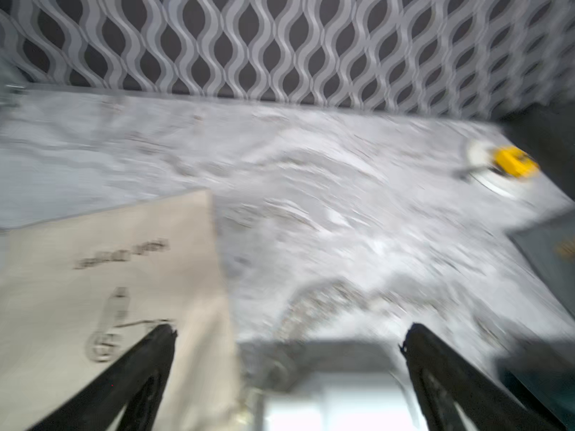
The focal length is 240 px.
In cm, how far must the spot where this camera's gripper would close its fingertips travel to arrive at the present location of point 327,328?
20.1

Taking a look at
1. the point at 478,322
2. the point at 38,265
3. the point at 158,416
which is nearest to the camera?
the point at 158,416

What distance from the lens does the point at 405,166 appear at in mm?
427

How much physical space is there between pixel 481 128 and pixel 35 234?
0.790 m

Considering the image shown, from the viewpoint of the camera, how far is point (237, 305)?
0.907ft

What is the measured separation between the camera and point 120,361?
78 millimetres

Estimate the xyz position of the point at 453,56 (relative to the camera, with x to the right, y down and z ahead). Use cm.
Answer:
(29.3, -26.2, 40.6)

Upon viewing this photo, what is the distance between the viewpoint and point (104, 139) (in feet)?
1.167

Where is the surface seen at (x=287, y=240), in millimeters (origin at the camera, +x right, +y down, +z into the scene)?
(0, 31, 323)

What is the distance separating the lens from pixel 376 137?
1.490 feet

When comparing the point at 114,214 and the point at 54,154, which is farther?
the point at 54,154

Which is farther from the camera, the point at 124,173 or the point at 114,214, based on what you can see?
the point at 124,173

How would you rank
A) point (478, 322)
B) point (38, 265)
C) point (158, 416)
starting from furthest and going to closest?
point (478, 322) → point (38, 265) → point (158, 416)

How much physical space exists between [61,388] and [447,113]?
27.35 inches

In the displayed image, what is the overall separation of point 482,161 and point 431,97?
15.4 centimetres

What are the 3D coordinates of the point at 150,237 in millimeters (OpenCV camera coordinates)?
(-166, 24, 298)

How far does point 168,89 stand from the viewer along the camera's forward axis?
44.4 cm

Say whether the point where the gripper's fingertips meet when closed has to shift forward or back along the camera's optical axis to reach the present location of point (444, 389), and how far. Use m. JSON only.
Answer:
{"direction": "back", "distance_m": 0.020}

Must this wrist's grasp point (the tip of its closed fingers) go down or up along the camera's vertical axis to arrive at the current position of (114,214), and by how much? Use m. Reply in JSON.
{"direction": "up", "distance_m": 0.048}

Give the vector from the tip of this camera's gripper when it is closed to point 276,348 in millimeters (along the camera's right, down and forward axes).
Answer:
(-14, 85, 165)

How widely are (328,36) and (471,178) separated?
13.78 inches

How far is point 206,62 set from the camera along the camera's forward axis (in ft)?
1.348

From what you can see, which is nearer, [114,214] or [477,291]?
[114,214]

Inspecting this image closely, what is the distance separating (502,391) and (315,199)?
30.5 centimetres

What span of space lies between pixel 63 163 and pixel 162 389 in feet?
1.204

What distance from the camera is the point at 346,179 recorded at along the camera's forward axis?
1.280 ft

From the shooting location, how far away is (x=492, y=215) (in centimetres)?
40.2
